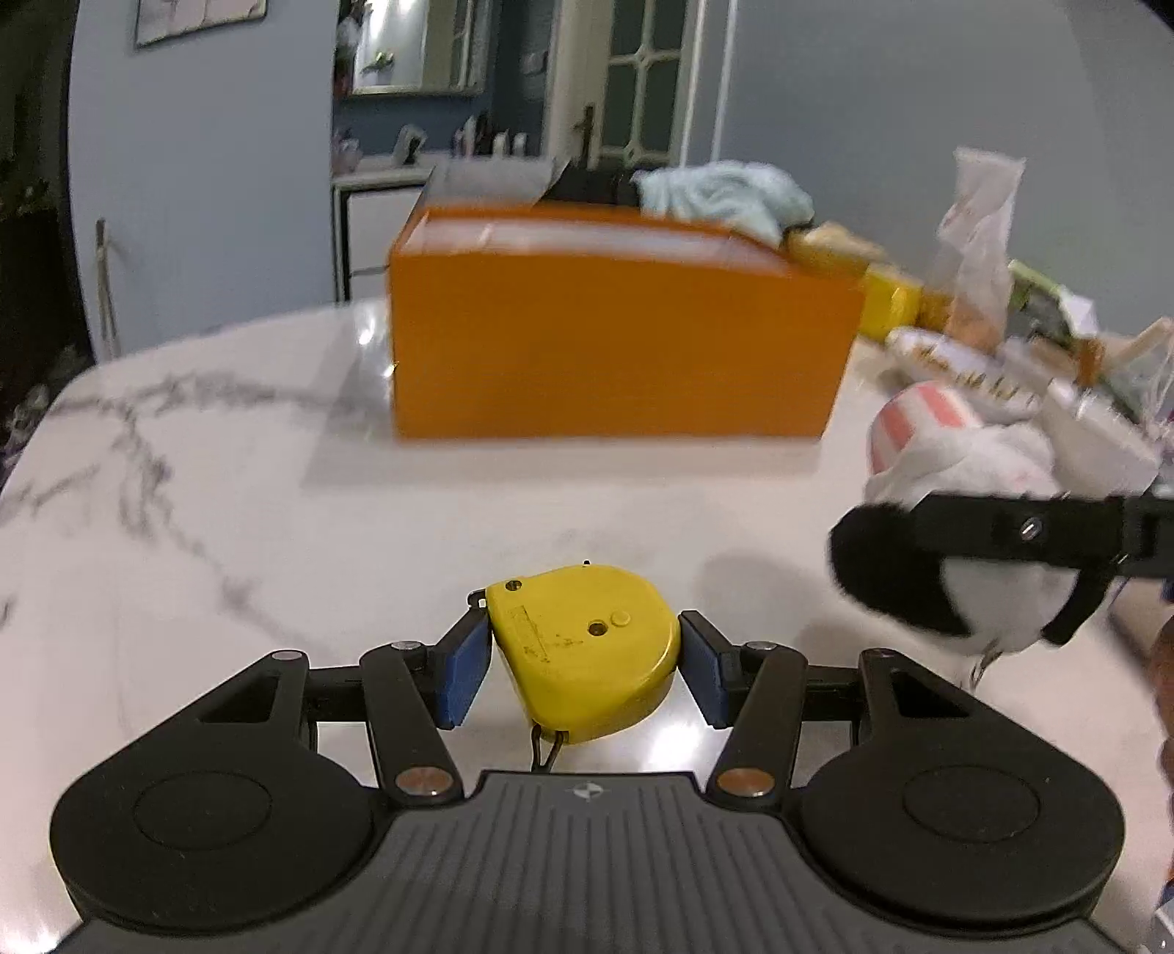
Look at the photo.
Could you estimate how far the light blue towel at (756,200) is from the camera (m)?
Around 0.741 metres
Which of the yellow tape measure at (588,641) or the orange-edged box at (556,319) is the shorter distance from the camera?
The yellow tape measure
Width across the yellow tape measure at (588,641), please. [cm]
Around 4.4 centimetres
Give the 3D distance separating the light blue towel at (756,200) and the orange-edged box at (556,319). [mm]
Around 645 millimetres
